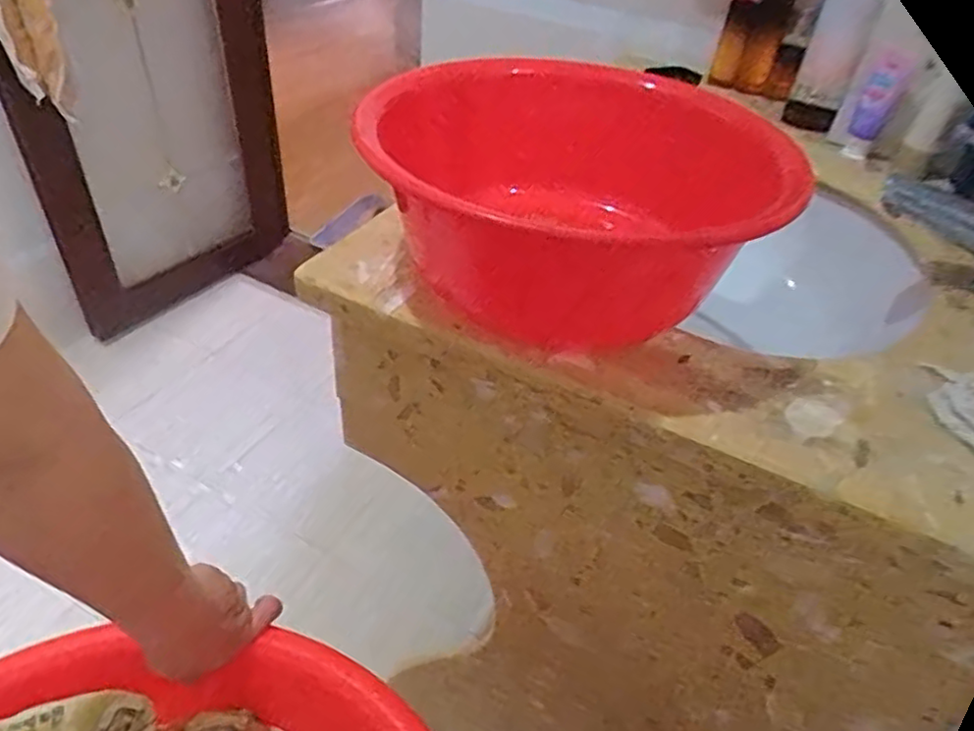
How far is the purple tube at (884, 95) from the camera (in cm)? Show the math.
Edges: (901, 52), (857, 139)
True size ≈ 12.5 cm
Size in pixels = √((901 − 857)² + (139 − 52)²) = 97 px
Focal length ≈ 660 px
Distance = focal length × true size ÷ size in pixels = 660 × 12.5 ÷ 97 = 85.1 cm
